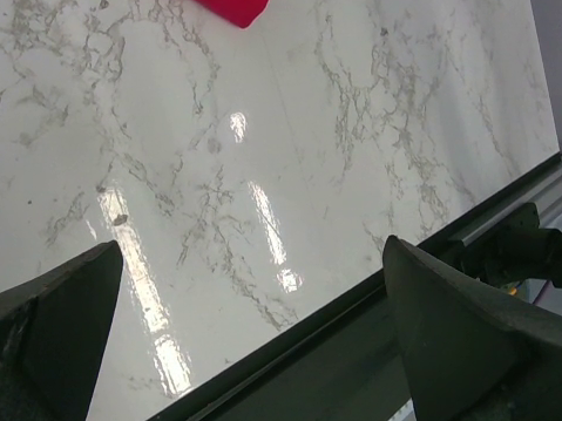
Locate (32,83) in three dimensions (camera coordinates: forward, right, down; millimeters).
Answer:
(277, -157, -80)

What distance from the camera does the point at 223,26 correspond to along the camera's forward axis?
14.28 inches

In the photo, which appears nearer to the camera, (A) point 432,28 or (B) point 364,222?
(B) point 364,222

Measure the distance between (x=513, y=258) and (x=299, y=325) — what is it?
312 millimetres

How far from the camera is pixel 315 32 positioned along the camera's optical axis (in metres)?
0.423

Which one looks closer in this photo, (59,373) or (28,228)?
(59,373)

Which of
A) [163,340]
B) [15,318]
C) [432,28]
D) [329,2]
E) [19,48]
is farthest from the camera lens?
[432,28]

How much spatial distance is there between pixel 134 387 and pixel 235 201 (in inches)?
6.08

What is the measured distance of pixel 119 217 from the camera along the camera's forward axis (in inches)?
12.24

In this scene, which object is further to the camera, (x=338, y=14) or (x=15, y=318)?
(x=338, y=14)

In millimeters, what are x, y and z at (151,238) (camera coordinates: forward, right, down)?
(325, -92, 20)

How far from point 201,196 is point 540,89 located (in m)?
0.591

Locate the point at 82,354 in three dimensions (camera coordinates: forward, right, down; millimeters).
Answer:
(115, -51, 37)

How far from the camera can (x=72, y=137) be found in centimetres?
29.2

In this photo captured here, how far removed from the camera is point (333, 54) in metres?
0.437

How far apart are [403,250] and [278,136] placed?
0.897ft

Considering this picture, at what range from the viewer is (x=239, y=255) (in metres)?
0.370

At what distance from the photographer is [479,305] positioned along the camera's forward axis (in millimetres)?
93

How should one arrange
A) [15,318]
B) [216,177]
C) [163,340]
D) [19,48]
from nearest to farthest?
[15,318], [19,48], [163,340], [216,177]

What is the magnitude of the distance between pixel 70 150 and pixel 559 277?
0.517 meters

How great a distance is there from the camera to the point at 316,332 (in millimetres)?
420

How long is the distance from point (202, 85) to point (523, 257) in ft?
1.422

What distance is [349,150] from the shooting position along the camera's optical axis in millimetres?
447
